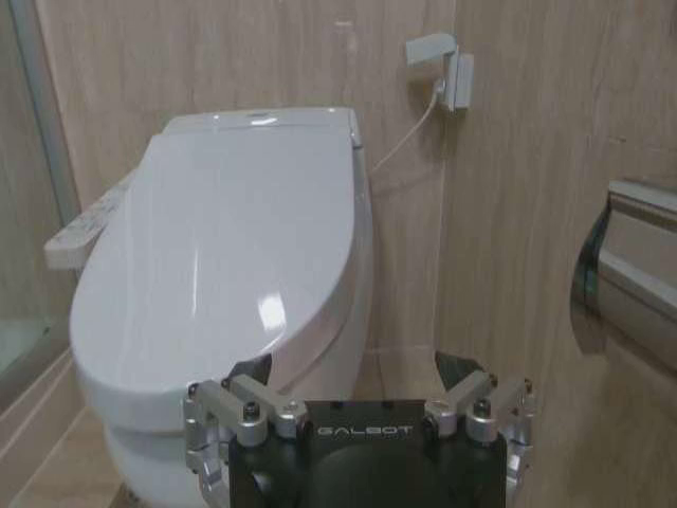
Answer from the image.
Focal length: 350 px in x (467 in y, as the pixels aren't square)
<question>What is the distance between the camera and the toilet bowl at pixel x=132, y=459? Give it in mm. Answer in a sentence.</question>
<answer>Relative to the camera, the toilet bowl at pixel x=132, y=459 sits at a depth of 306 millimetres.</answer>
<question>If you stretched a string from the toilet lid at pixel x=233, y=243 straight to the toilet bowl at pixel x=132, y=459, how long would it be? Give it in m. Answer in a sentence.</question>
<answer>The toilet bowl at pixel x=132, y=459 lies at a distance from the toilet lid at pixel x=233, y=243 of about 0.208 metres.</answer>
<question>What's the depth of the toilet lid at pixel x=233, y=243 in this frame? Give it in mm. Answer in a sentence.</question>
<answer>Looking through the camera, the toilet lid at pixel x=233, y=243 is about 439 millimetres away.</answer>
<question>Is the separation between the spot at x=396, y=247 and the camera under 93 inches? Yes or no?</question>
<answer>yes</answer>
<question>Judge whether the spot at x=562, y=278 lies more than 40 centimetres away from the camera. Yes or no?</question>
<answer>yes</answer>
